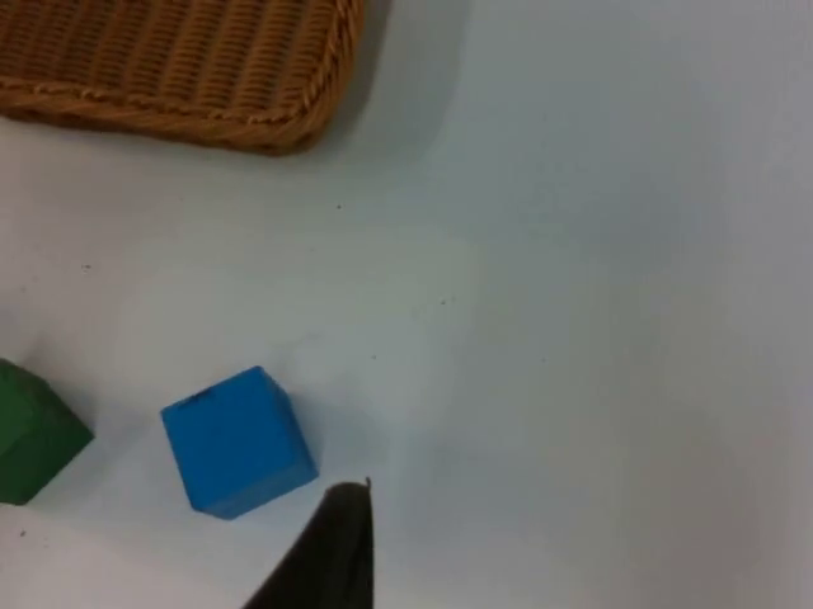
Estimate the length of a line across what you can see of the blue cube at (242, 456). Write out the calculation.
Physical size ≈ 6.3 cm
Opposite edges: (210, 387), (264, 503)
Size in the image = √((264 - 210)² + (503 - 387)²) = 128 px
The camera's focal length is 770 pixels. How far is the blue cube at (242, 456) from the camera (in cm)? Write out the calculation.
Distance = focal length · physical size / size in the image = 770 · 6.3 / 128 = 37.9 cm
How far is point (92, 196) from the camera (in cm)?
45.6
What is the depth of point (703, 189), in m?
0.413
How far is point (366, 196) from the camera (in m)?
0.436
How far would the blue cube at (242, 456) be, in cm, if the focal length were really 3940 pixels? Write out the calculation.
Distance = focal length · physical size / size in the image = 3940 · 6.3 / 128 = 193.9 cm
